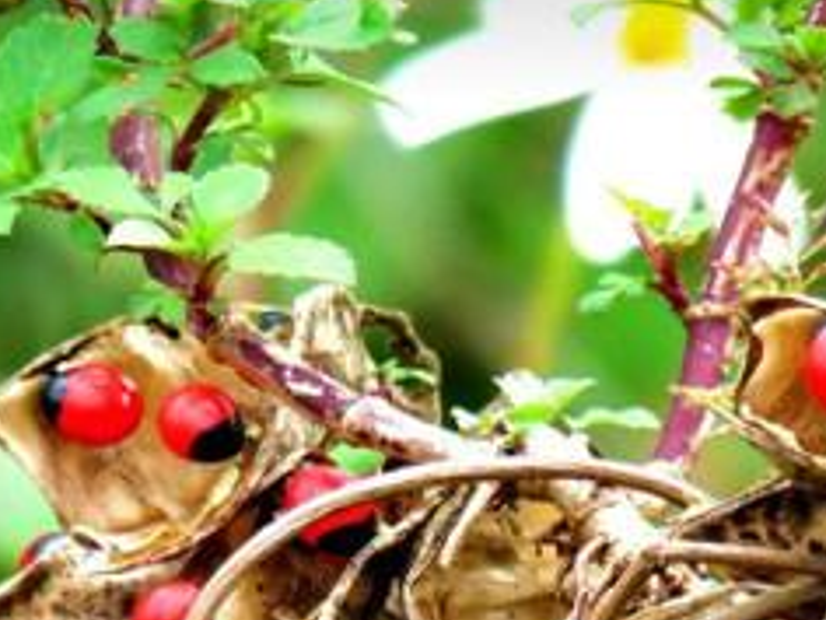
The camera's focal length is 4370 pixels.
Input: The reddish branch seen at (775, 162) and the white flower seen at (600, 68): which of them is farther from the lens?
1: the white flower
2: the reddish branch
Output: 1
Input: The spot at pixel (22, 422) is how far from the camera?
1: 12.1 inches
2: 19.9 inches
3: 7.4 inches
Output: 1
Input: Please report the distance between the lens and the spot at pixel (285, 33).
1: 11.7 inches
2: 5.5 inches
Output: 1
